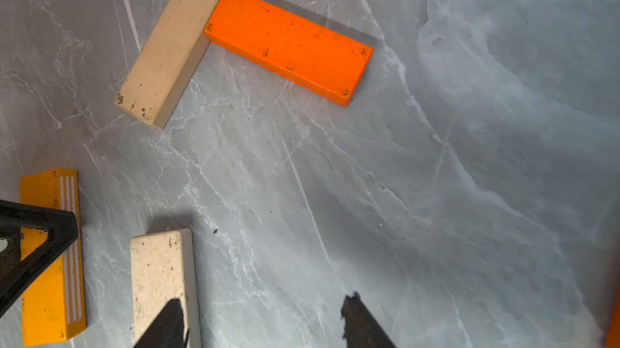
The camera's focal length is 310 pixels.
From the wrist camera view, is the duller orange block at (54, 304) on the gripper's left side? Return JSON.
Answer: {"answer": true}
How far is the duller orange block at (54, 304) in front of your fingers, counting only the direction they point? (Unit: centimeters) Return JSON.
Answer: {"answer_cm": 4.7}
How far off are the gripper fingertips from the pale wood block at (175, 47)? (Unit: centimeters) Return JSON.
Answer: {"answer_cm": 13.8}
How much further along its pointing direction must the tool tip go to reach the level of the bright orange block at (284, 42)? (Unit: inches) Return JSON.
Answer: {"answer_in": 4.1}
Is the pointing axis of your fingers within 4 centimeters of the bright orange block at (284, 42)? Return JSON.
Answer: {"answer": false}
